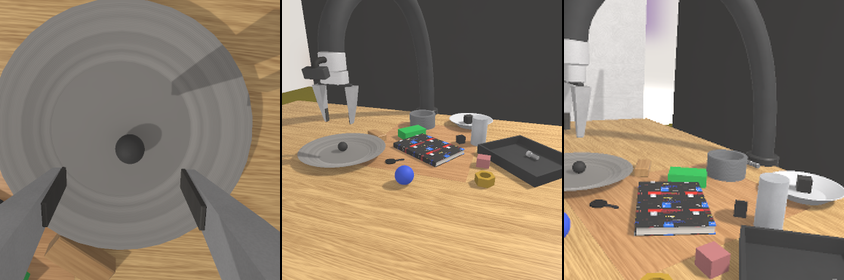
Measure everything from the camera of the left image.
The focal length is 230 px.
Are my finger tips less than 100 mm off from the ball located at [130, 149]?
yes
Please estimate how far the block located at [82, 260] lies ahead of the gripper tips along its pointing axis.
about 7 cm
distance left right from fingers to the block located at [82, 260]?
left by 4 cm
